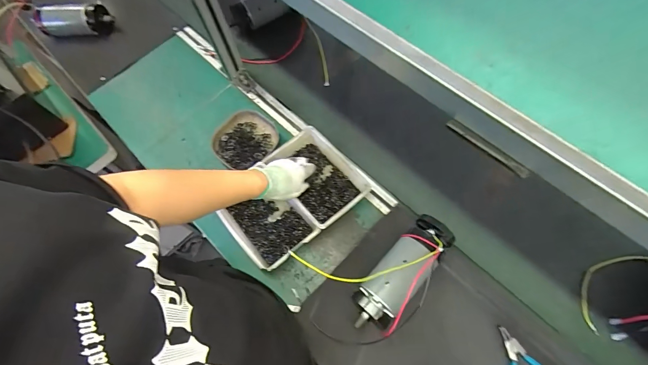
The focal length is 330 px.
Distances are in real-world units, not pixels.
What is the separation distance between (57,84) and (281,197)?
76.7cm

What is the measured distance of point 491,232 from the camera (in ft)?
2.300

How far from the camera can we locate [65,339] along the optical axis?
0.573 ft

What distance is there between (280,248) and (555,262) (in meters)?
0.546

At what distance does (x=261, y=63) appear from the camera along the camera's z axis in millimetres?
901

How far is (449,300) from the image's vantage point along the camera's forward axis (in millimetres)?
627

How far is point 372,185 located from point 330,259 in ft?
0.587

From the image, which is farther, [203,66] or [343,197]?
[203,66]

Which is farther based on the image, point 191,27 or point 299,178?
point 191,27

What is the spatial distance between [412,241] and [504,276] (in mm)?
238

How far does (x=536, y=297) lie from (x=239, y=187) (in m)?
0.603

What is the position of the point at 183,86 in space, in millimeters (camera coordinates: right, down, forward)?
(-395, -271, 927)

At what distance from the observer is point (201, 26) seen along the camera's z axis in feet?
3.336

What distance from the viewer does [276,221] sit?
28.04 inches

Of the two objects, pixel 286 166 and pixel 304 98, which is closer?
pixel 286 166

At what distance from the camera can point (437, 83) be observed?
1.226 feet

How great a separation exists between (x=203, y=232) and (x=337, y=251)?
288 mm

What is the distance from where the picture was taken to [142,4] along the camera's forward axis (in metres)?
1.084

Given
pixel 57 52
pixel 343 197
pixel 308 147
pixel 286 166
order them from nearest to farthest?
pixel 286 166
pixel 343 197
pixel 308 147
pixel 57 52

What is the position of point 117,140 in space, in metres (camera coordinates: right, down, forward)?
(-0.533, -0.108, 0.849)

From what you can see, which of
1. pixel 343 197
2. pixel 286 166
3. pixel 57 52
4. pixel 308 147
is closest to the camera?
pixel 286 166

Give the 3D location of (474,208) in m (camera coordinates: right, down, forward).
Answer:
(0.327, 0.057, 0.716)

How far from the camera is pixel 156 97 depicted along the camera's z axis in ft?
3.023
